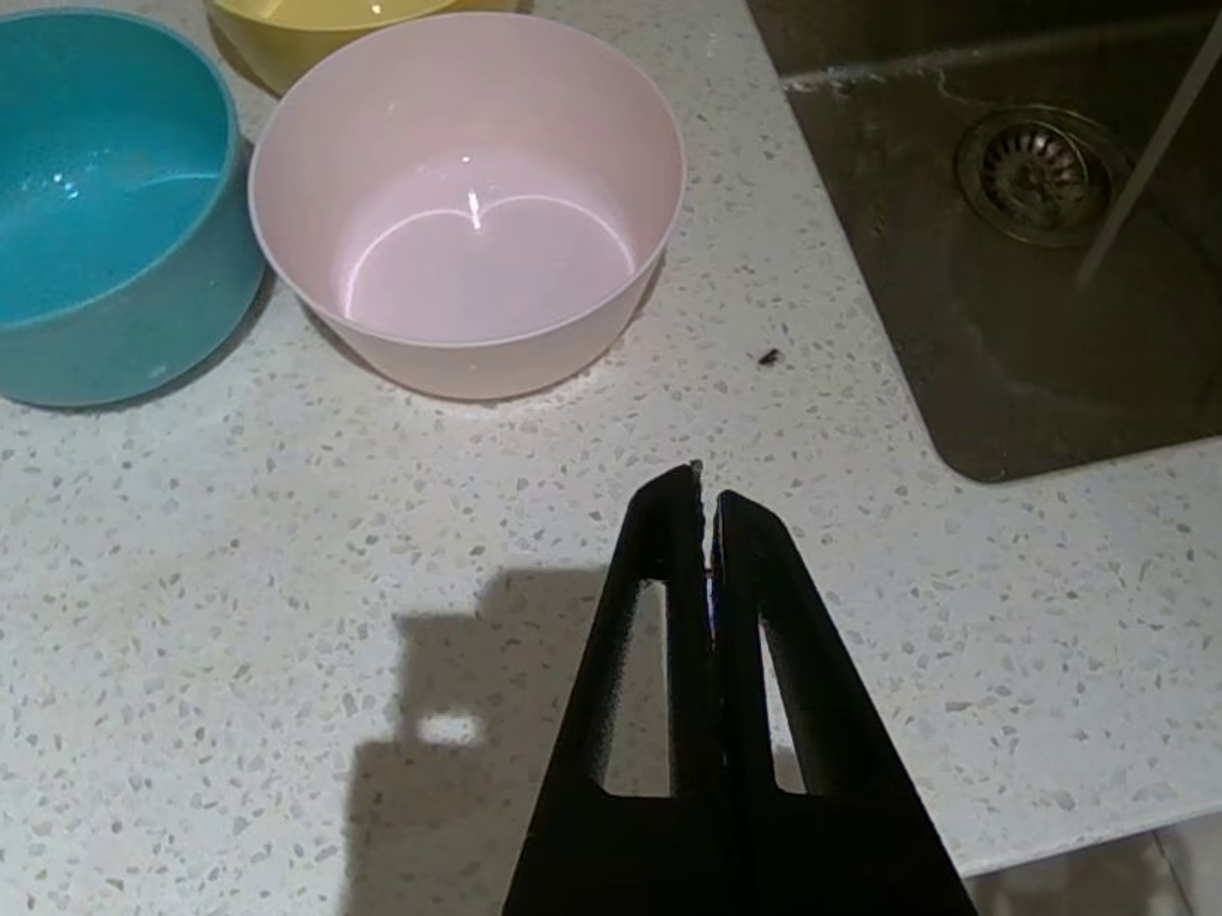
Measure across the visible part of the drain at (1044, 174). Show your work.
Real size: about 9.4 cm
Opposite edges: (967, 132), (1106, 208)
Size in pixels = sqrt((1106 - 967)^2 + (208 - 132)^2) = 158 px
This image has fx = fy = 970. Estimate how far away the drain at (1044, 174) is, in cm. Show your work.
Distance from the camera = focal length * real size / size in pixels = 970 * 9.4 / 158 = 57.7 cm
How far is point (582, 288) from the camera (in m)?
0.298
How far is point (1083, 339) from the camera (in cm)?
53.3
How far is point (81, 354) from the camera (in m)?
0.252
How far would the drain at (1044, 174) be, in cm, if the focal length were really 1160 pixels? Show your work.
Distance from the camera = focal length * real size / size in pixels = 1160 * 9.4 / 158 = 69.0 cm
